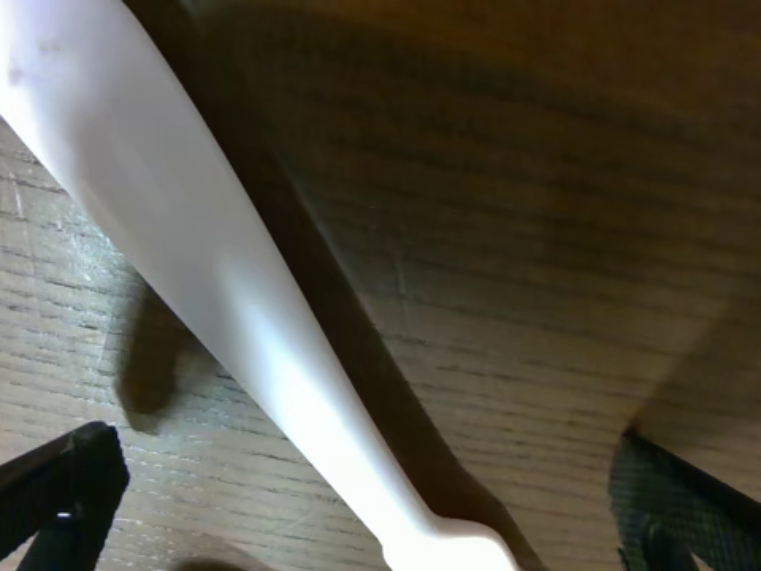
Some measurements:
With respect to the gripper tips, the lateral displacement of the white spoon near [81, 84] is 3 centimetres left.
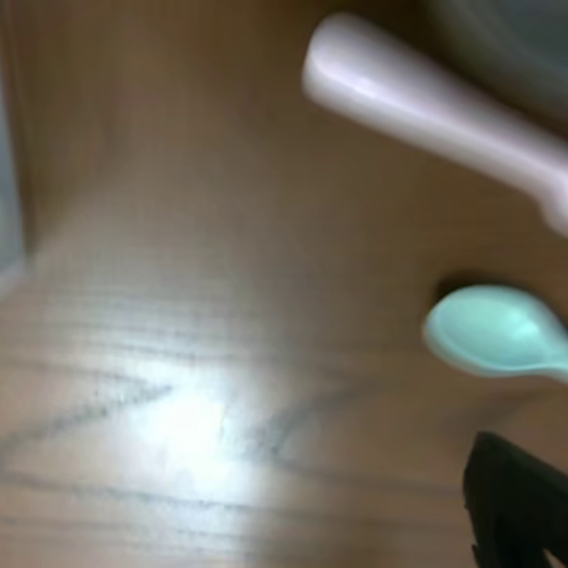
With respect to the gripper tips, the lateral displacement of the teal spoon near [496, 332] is 11 centimetres right.
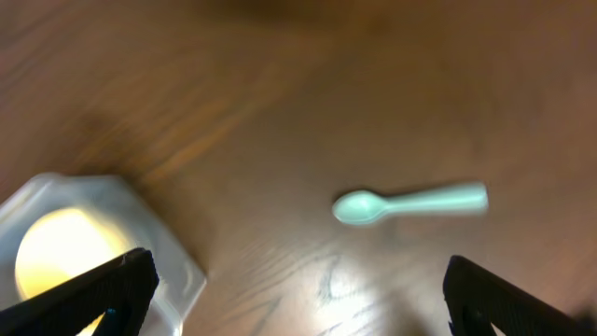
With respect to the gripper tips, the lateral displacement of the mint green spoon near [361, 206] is 7 centimetres right.
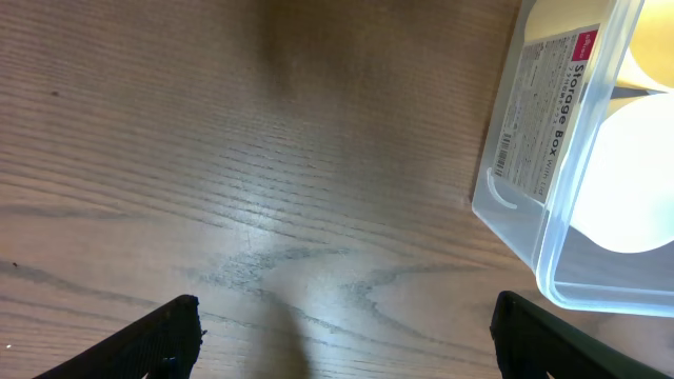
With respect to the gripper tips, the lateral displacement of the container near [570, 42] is 11 centimetres right.
